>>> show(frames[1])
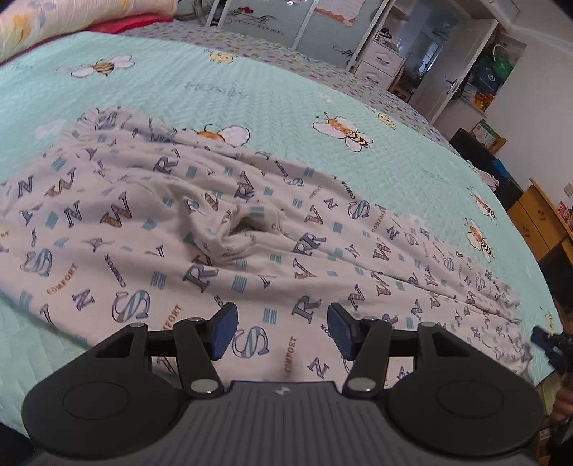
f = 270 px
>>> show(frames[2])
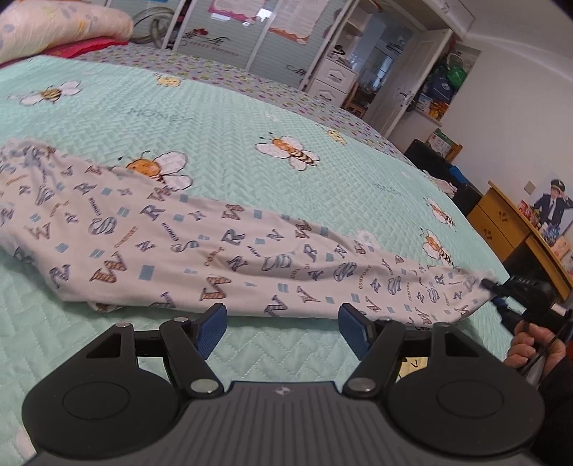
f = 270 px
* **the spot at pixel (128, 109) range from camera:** 40.2 cm
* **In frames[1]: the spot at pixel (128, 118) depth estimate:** 26.7 cm
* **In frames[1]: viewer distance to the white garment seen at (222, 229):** 21.1 cm
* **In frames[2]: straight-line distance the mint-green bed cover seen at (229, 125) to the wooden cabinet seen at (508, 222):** 158.0 cm
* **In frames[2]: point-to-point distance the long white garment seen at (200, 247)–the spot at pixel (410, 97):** 287.5 cm
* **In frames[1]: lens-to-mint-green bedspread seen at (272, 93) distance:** 53.3 cm
